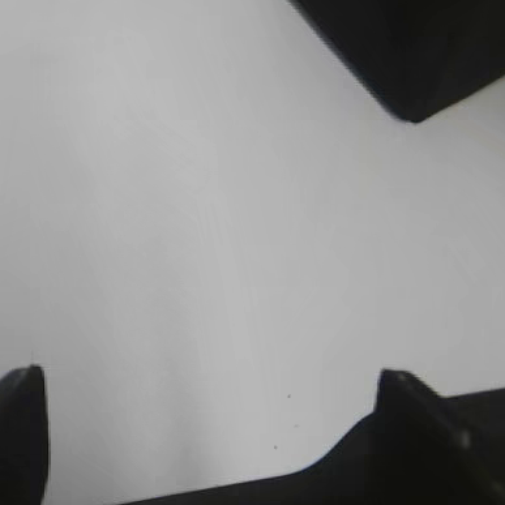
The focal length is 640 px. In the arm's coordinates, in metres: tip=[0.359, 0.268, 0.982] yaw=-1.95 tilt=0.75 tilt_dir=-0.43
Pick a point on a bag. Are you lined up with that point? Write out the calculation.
Bag: pixel (420, 33)
Where the gripper would land if lowered vertically: (181, 468)
Gap right in the image ≈ 0.123 m
Gap up in the image ≈ 0.222 m
Image right, in the arm's axes = (cos(yaw), sin(yaw)) = (cos(-1.95), sin(-1.95)) = (-0.370, -0.929)
Image up, in the arm's axes = (-sin(yaw), cos(yaw)) = (0.929, -0.370)
Move = gap right * image right + gap up * image up = 0.123 * (-0.370, -0.929) + 0.222 * (0.929, -0.370) = (0.161, -0.196) m
Target = tip + move = (0.359, 0.268) + (0.161, -0.196) = (0.520, 0.072) m
Length of the move = sqrt(0.161^2 + (-0.196)^2) = 0.254 m
Lined up (within 0.02 m)? 0.254 >= 0.02, so no
